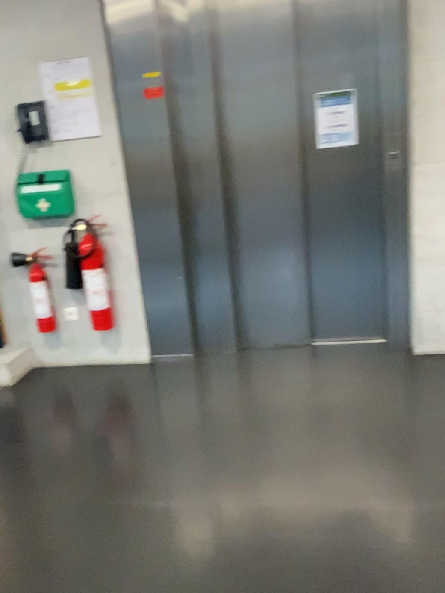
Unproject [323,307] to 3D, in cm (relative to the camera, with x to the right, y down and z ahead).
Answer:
(62, 7, 423)

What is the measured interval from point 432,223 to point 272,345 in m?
1.21

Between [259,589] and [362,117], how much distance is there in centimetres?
269

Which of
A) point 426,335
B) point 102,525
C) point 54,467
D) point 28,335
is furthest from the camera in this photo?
point 28,335

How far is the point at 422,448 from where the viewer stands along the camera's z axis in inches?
112

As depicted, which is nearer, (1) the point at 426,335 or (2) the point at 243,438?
(2) the point at 243,438

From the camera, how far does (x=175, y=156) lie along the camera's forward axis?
387 cm

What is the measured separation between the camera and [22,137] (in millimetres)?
3957

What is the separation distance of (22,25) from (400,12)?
2033 mm

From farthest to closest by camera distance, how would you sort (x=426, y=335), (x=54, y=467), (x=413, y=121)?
1. (x=426, y=335)
2. (x=413, y=121)
3. (x=54, y=467)

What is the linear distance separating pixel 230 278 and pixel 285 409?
43.1 inches

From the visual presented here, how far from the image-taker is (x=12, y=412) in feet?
11.8

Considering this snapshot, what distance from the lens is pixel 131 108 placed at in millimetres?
3817

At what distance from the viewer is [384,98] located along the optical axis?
3.82 m

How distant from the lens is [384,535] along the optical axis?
2.31 meters

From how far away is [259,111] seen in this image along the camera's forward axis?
154 inches

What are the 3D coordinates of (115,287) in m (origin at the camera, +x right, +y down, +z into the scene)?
(-0.65, -0.05, 4.11)

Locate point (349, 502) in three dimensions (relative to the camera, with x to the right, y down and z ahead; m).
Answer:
(0.46, 0.76, 2.51)

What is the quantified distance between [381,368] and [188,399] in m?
1.07

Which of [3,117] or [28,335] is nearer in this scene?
[3,117]

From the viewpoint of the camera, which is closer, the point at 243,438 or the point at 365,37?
the point at 243,438

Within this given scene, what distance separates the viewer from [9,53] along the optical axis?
385cm

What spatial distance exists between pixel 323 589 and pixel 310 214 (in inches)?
95.8
